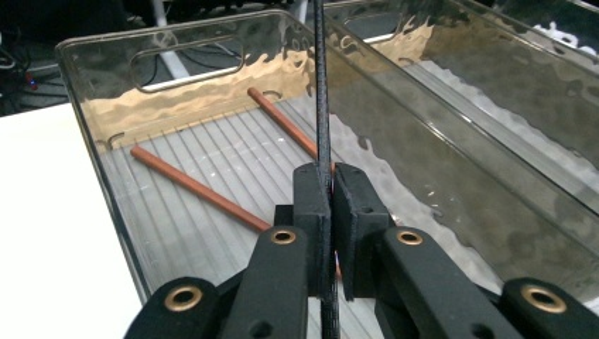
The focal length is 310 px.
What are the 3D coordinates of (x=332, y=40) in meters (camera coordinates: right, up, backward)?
(0.026, 0.102, -0.240)

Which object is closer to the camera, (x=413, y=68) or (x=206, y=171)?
(x=206, y=171)

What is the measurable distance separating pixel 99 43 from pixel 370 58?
17.5cm

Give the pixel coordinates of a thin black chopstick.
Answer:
[322,91]

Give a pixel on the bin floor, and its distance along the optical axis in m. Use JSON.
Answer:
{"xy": [232, 149], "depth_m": 0.238}

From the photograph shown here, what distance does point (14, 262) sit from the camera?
168 mm

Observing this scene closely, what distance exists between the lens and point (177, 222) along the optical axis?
19.1 centimetres

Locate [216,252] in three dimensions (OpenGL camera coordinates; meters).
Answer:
(-0.049, -0.049, -0.183)

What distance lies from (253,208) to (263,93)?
4.78 inches

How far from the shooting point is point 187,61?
55.14 inches

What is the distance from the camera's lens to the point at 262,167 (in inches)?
9.03

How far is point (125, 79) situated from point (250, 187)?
0.113 metres

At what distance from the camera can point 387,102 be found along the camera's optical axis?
18.5cm

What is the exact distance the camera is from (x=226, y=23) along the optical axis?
0.721 feet

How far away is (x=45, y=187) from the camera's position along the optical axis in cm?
19.9

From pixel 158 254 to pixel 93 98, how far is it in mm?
116

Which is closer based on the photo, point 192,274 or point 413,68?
point 192,274

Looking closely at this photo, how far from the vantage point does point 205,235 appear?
18.9 cm
